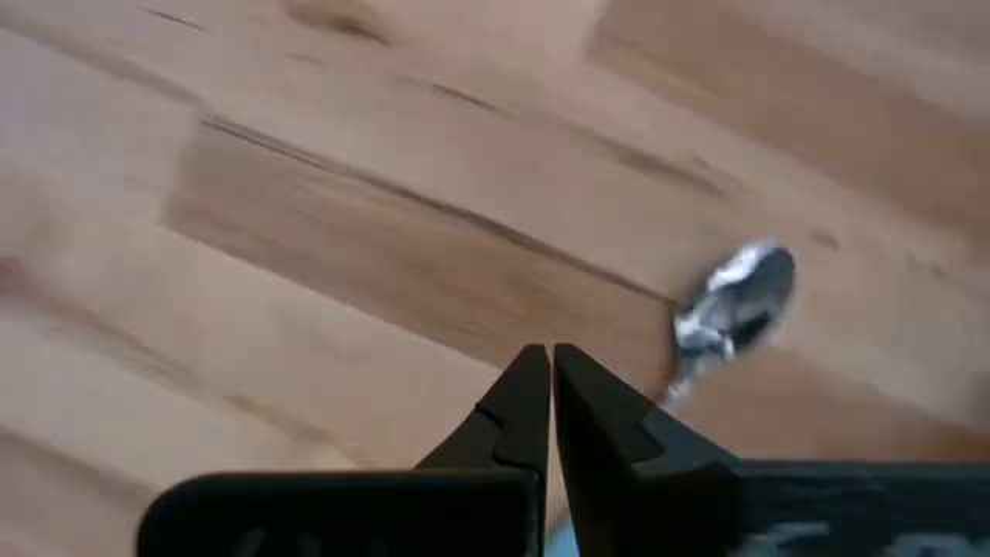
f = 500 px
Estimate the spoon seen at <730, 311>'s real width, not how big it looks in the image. Roughly 2.6 centimeters
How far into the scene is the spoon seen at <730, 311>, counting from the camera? Roughly 16.0 centimeters
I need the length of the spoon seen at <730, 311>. Roughly 5.1 centimeters
